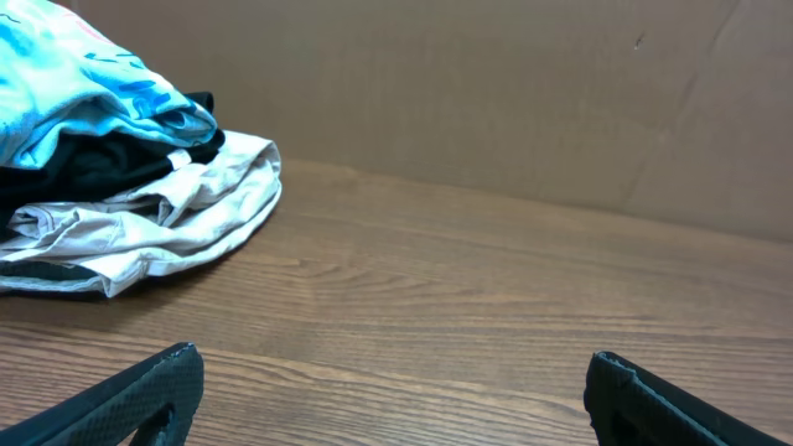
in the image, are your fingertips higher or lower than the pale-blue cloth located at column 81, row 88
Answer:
lower
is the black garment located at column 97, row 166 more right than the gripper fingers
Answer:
nope
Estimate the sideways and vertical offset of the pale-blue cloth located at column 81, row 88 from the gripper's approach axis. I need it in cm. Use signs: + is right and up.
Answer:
-21.1, 3.6
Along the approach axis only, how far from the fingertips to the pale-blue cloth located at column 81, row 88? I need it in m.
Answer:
0.207
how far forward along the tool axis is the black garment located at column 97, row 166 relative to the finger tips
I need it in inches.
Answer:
7.8
